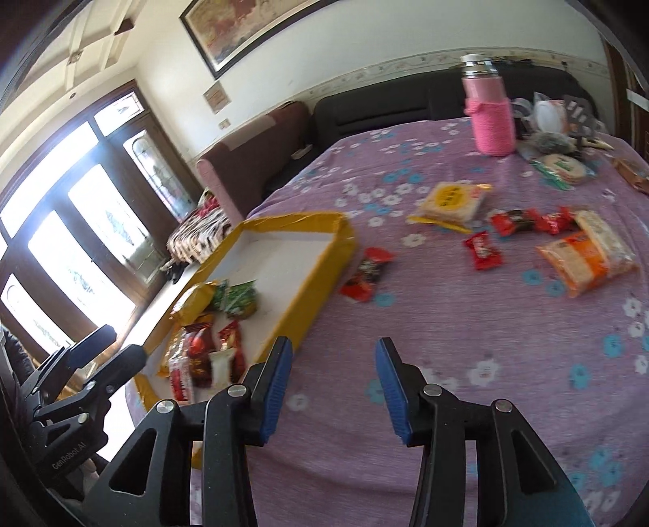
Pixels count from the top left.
Input: Is the surface at (208, 311) in front of the purple cloth at (453, 331), as seen from the camera? (Use "not visible" if it's out of view.)
Output: no
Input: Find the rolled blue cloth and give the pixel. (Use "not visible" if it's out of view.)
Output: not visible
